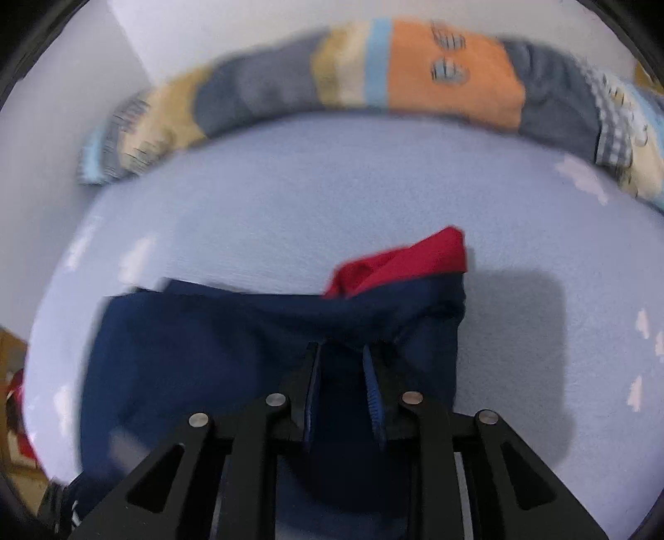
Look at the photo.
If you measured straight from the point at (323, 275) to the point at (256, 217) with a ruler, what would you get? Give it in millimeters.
About 106 mm.
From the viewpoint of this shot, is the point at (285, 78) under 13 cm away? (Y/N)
N.
